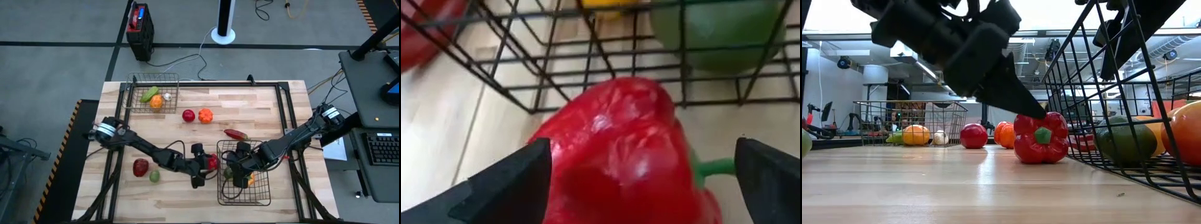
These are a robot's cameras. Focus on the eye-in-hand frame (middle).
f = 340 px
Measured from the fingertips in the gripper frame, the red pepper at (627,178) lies 0.6 cm left, 0.1 cm down and 1.3 cm back.
